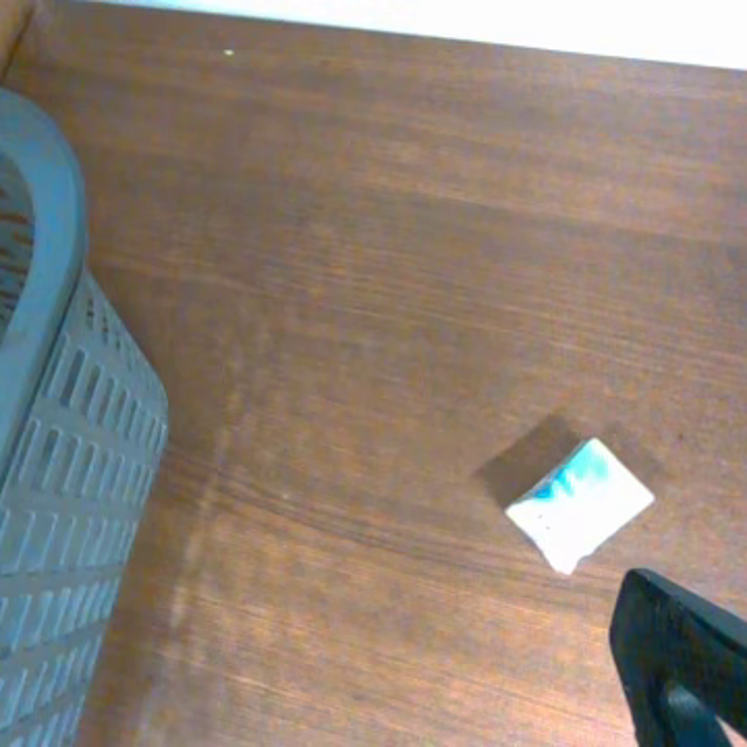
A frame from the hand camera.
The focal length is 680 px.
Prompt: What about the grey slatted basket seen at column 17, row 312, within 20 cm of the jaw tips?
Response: yes

